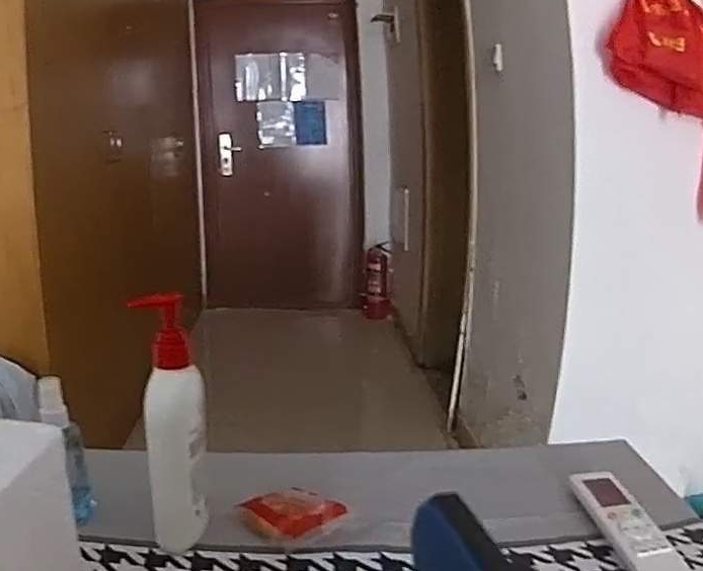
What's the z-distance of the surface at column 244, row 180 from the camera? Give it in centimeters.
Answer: Estimated at 383.3 centimeters.
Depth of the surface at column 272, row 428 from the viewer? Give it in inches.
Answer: I'd say 91.4 inches.
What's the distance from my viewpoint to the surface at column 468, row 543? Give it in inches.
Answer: It's about 3.8 inches away.
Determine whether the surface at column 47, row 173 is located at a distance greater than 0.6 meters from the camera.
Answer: yes
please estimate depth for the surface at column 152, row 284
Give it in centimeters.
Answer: The camera is 259.7 centimeters from the surface at column 152, row 284.
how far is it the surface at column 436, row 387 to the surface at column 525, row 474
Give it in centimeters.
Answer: roughly 224.1 centimeters
